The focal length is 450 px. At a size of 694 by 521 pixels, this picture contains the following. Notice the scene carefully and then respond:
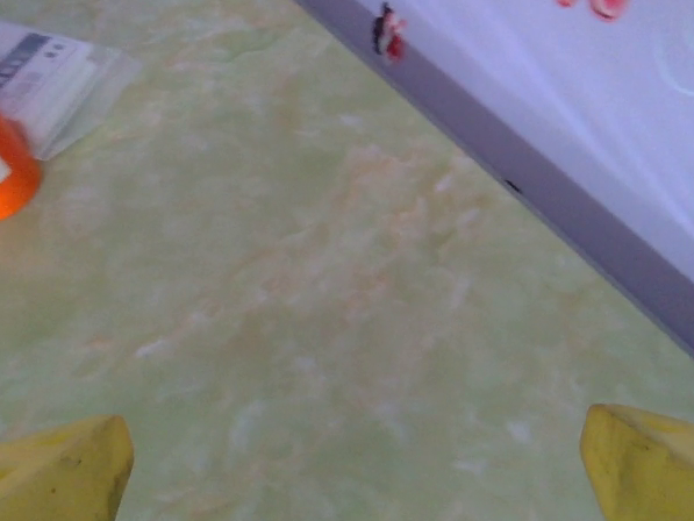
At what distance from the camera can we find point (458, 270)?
9.52 inches

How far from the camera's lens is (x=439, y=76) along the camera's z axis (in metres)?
0.337

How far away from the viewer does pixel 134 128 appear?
0.263 meters

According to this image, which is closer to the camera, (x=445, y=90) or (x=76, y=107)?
(x=76, y=107)

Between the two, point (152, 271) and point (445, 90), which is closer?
point (152, 271)

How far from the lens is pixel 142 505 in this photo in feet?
0.564

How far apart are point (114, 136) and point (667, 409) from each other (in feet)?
1.071

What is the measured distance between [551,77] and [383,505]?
255mm

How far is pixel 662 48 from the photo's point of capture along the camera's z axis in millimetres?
221

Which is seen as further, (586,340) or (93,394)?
(586,340)

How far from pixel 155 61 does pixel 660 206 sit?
32.6 centimetres

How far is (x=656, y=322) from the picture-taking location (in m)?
0.242

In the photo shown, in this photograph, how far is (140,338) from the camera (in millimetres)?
203

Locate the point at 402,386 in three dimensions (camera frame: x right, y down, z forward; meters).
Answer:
(0.025, 0.058, 0.207)

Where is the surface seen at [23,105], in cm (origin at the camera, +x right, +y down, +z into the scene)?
(-17.0, -8.2, 23.5)

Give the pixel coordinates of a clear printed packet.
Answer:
[42, 76]

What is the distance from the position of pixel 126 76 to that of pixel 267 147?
0.106m

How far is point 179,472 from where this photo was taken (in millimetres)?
179
